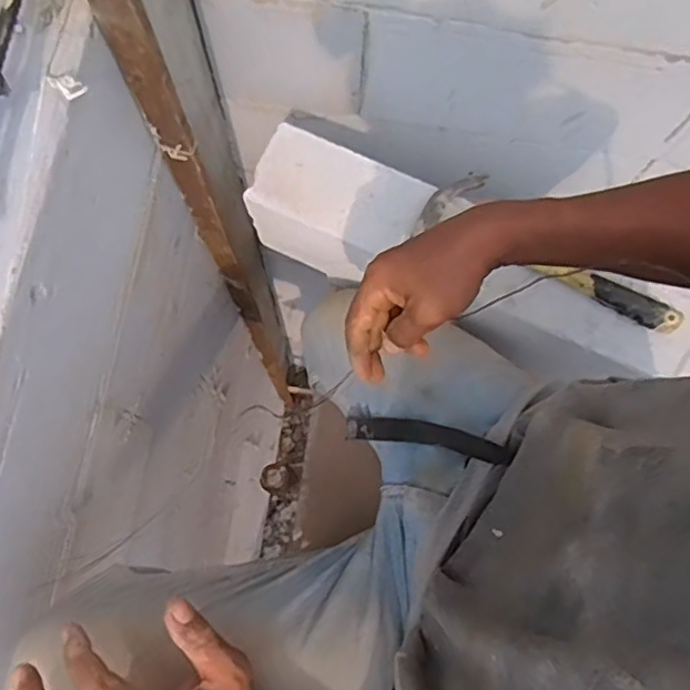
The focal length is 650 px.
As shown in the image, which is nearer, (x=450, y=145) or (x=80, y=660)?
(x=80, y=660)

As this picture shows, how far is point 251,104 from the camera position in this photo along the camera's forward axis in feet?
2.878

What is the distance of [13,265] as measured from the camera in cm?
45.5

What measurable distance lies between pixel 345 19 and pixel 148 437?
21.41 inches

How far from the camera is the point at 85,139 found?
0.531 m

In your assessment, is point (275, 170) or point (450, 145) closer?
point (275, 170)

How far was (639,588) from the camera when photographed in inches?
10.31

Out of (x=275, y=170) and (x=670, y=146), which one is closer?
(x=275, y=170)

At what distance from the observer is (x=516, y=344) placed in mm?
729

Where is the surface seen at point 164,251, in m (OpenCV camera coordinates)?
(-0.215, -0.112, 0.773)

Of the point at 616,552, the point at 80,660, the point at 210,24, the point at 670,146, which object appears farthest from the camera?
the point at 670,146

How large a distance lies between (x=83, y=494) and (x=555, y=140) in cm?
70.1

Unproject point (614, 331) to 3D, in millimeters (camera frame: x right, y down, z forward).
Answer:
(276, -14, 663)

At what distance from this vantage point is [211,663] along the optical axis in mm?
385

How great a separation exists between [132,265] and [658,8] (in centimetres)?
58.2

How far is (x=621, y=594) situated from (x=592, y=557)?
0.122 feet

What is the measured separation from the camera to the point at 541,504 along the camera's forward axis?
1.334 feet

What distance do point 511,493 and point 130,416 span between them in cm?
45.3

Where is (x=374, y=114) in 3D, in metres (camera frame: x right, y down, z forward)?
(0.039, -0.308, 0.867)

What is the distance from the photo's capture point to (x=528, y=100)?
778 mm

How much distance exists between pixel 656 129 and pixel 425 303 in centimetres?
55.0

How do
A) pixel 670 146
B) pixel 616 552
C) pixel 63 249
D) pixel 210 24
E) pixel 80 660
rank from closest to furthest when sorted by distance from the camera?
1. pixel 616 552
2. pixel 80 660
3. pixel 63 249
4. pixel 210 24
5. pixel 670 146

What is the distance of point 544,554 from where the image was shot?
14.06 inches
